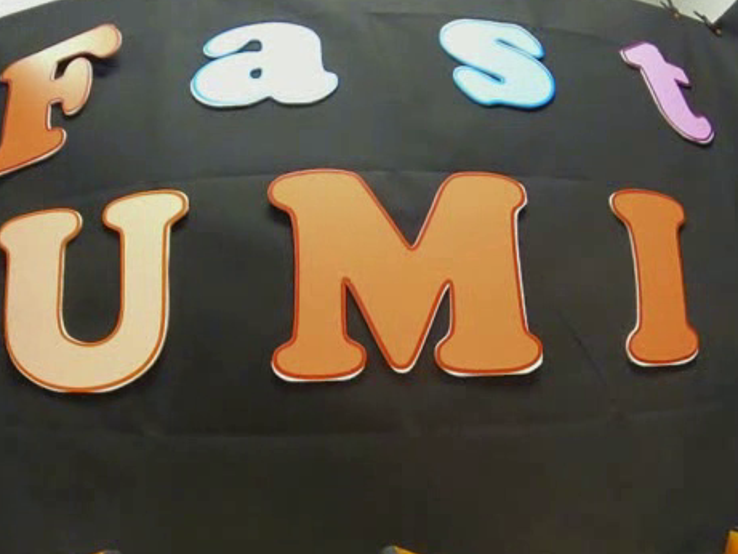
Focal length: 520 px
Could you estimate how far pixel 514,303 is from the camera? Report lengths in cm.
52.2 cm, roughly.
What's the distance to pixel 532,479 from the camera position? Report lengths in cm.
That's 47.6 cm.
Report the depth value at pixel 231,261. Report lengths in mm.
Around 523 mm.
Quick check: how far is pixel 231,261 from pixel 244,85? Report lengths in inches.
It comes to 10.3 in.
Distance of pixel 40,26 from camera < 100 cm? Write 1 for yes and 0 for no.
1
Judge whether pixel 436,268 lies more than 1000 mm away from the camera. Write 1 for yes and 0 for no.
0
